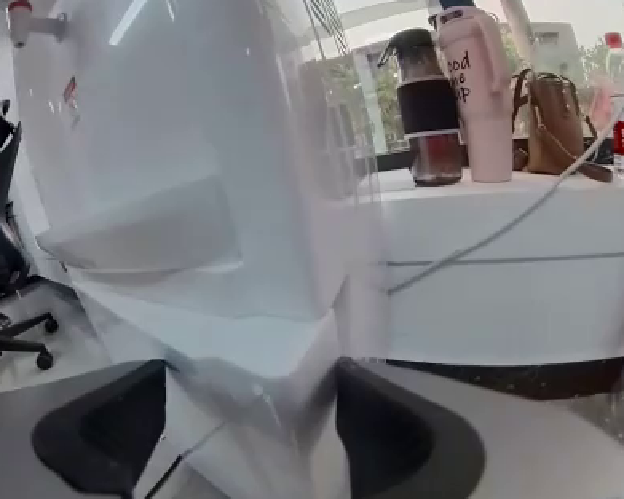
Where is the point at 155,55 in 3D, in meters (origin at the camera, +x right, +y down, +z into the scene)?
(-0.066, -0.092, 0.077)

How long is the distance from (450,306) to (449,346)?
0.083m

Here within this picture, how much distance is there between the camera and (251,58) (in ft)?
0.240

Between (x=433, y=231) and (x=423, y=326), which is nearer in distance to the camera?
(x=433, y=231)

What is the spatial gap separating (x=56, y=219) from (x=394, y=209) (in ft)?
1.383

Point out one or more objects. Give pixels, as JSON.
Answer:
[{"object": "plastic bag", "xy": [252, 365]}]

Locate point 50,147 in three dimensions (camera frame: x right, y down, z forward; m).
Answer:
(-0.250, -0.106, 0.138)

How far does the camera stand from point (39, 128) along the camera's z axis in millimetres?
131

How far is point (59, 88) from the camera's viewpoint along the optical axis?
10.9 centimetres

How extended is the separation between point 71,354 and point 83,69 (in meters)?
1.037

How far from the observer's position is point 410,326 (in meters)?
0.397

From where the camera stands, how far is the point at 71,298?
105.8cm

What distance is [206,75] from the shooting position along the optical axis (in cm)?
6.9

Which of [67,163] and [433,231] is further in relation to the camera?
[433,231]

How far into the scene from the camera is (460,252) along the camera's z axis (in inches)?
12.94

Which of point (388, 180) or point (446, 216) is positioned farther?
point (388, 180)

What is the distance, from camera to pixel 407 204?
0.330 metres

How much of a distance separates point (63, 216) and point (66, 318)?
50.72 inches
